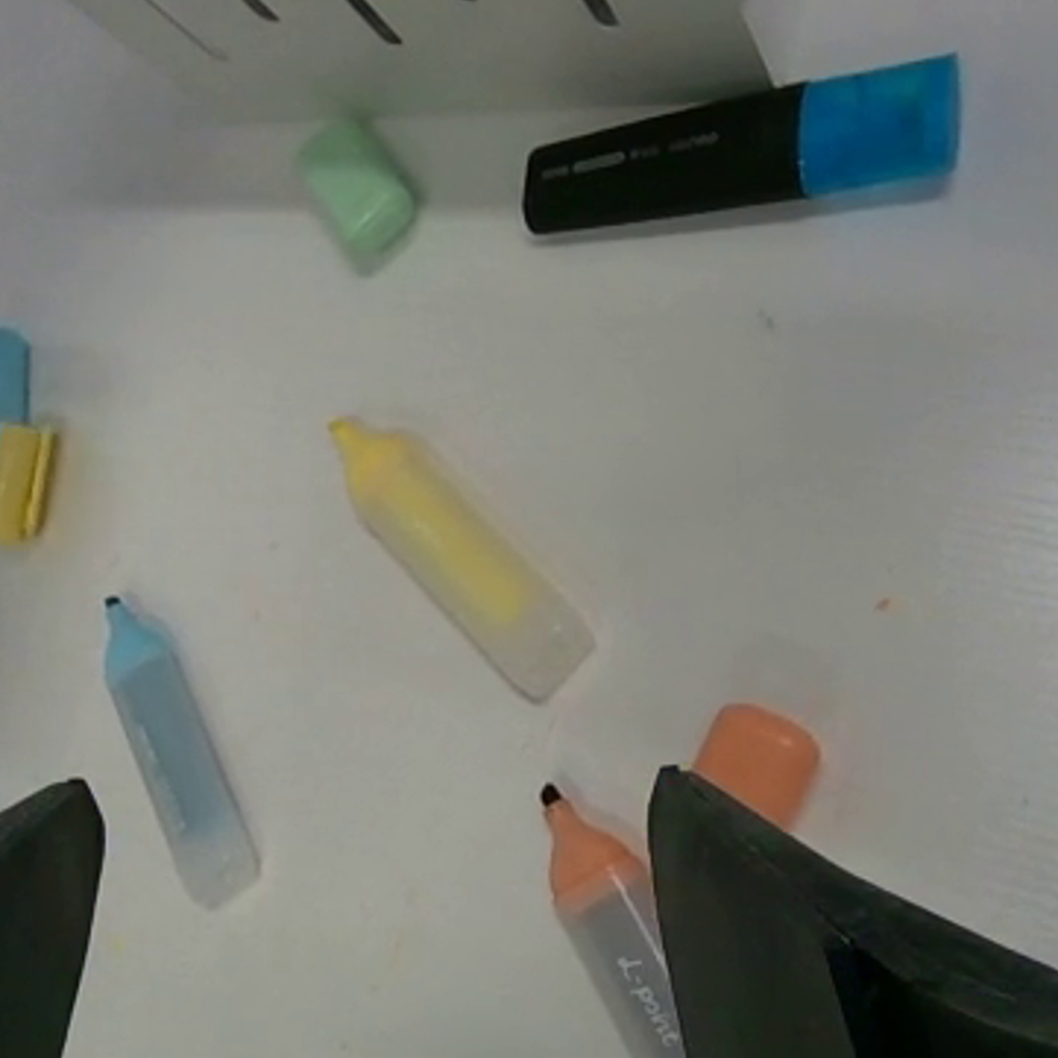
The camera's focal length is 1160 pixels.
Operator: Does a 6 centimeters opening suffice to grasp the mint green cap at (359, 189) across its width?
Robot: yes
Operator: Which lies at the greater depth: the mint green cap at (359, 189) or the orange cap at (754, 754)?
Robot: the mint green cap
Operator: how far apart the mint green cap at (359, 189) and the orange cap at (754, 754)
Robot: approx 19.2 centimeters
